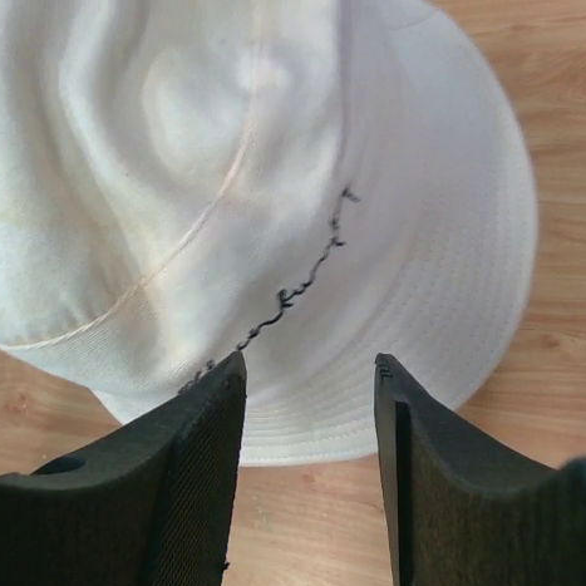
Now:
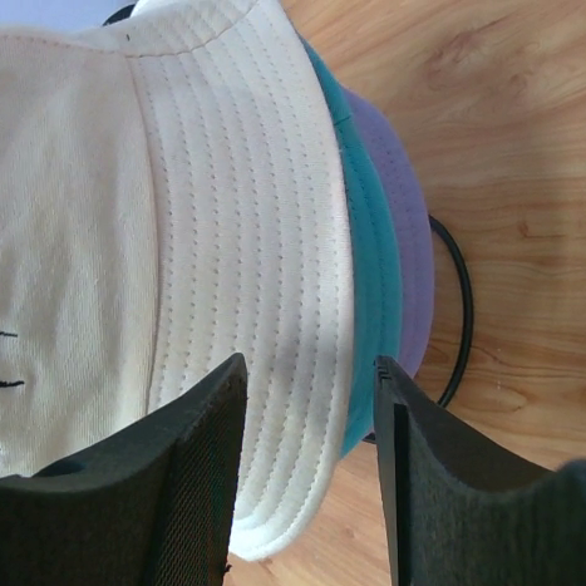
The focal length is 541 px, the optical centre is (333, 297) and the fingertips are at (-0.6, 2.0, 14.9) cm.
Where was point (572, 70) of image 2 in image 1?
[532, 131]
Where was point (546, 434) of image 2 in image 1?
[516, 369]
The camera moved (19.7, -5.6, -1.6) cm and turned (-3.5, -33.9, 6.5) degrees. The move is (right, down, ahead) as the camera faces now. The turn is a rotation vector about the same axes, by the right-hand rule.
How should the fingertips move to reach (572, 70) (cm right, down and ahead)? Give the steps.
Match in image 1: (532, 131)
Lens distortion: small
With the camera's turn undone = (532, 131) rotated by (3.5, 33.9, -6.5) degrees = (1052, -79)
Disparity in x = 1052 - 572 = 480 px
Pixels from centre = 1052 - 333 = 719 px
Depth = (focal length * move right - pixels from centre * move ahead) / disparity = (541 * 19.7 - 719 * (-1.6)) / 480 = (10657.7 - (-1150.4)) / 480 = 11808.1 / 480 = 24.6 cm
Right of the camera: about 11.0 cm
Down from the camera: about -10.4 cm
From the fingertips = (right, down, depth) - fingertips = (11.0, -10.4, 24.6) - (-0.6, 2.0, 14.9) = (11.6, -12.4, 9.7) cm
Would closing now pinch that exact spot? no
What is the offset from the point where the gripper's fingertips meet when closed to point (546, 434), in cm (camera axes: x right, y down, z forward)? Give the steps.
Match in image 1: (516, 369)
Lens distortion: small
With the camera's turn undone = (516, 369) rotated by (3.5, 33.9, -6.5) degrees = (1047, 307)
Disparity in x = 1047 - 546 = 501 px
Pixels from centre = 1047 - 333 = 714 px
Depth = (focal length * move right - pixels from centre * move ahead) / disparity = (541 * 19.7 - 714 * (-1.6)) / 501 = (10657.7 - (-1142.4)) / 501 = 11800.1 / 501 = 23.6 cm
Right of the camera = (x - centre x) * depth / focal length = (546 - 333) * 23.6 / 541 = 9.3 cm
Down from the camera = (y - centre y) * depth / focal length = (434 - 297) * 23.6 / 541 = 6.0 cm
From the fingertips = (right, down, depth) - fingertips = (9.3, 6.0, 23.6) - (-0.6, 2.0, 14.9) = (9.9, 4.0, 8.7) cm
Would closing now pinch that exact spot? no
